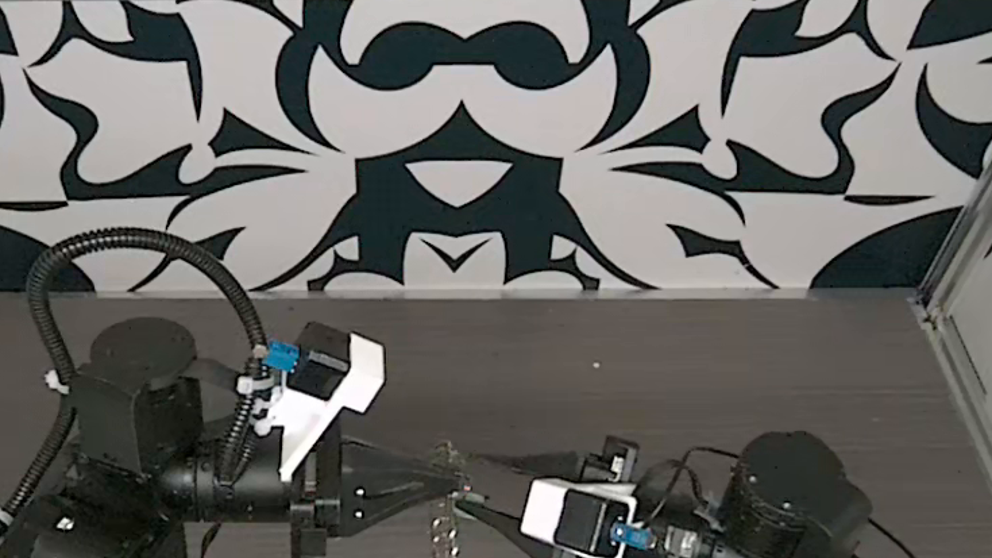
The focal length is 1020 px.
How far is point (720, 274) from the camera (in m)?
1.258
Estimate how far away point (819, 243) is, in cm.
121.7
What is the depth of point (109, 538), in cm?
54.3
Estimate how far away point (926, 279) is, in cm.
126.5
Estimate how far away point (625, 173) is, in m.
1.151
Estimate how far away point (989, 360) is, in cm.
119.2
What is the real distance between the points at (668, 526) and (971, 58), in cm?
73.5
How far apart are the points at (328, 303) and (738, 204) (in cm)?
49.5
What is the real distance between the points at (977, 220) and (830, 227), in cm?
15.6
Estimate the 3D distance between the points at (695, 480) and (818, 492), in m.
0.072
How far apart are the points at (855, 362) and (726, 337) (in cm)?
14.8
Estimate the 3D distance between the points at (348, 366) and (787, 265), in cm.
87.0
